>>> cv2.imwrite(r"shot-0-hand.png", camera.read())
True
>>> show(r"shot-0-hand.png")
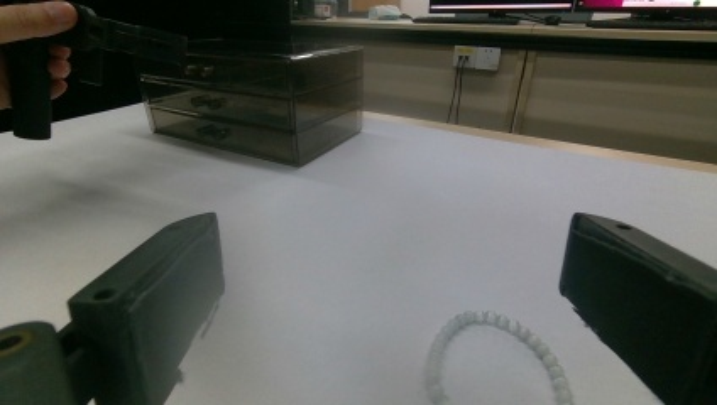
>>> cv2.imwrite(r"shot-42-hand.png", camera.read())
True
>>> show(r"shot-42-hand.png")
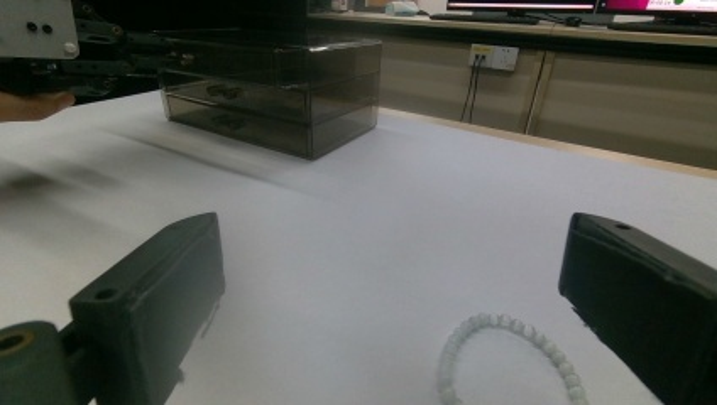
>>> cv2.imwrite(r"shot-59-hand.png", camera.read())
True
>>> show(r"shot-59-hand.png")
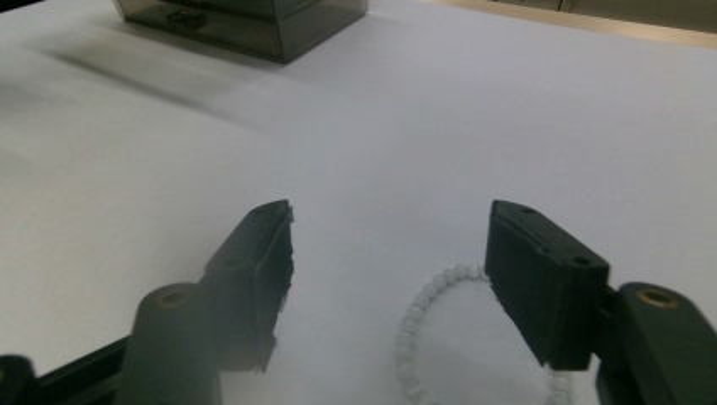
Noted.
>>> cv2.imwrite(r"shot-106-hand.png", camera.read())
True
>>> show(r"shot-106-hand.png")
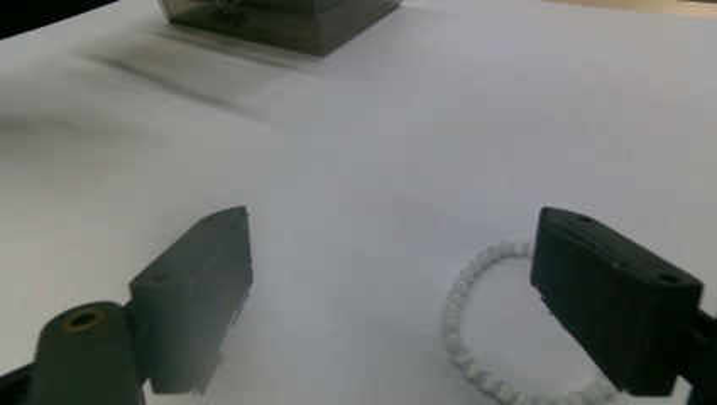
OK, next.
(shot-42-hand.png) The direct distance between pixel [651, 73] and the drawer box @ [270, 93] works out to 1347 millimeters.
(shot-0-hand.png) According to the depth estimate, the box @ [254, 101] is 356 millimeters from the camera.
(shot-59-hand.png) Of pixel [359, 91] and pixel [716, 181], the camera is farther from pixel [359, 91].
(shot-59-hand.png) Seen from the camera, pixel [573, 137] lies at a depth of 220 millimeters.
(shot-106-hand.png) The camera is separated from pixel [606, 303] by 73 millimeters.
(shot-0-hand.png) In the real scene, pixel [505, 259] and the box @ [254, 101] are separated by 265 millimeters, point to point.
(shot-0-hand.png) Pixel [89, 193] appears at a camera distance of 317 millimeters.
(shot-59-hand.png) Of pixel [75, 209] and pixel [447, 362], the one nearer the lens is pixel [447, 362].
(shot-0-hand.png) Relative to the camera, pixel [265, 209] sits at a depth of 291 millimeters.
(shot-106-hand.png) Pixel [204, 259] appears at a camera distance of 72 millimeters.
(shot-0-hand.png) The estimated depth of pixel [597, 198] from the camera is 305 millimeters.
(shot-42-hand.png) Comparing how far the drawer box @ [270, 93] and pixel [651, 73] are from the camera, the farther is pixel [651, 73].
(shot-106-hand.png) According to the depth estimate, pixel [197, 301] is 68 millimeters from the camera.
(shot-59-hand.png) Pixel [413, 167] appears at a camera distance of 207 millimeters.
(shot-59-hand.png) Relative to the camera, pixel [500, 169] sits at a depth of 203 millimeters.
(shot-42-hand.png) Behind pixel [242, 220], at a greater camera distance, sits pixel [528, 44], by 1037 millimeters.
